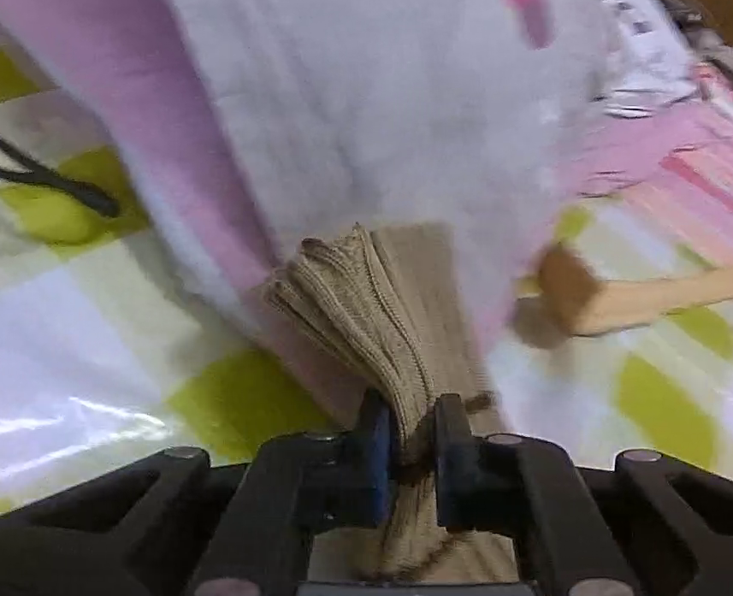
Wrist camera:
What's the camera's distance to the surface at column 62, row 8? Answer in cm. Roughly 21.5 cm
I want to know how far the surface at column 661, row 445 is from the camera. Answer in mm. Roughly 221 mm
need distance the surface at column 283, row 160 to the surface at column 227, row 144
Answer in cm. Roughly 2.0 cm
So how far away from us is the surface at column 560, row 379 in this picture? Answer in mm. Roughly 227 mm
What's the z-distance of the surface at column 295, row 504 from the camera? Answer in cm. Roughly 8.3 cm
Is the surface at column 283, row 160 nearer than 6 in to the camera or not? No
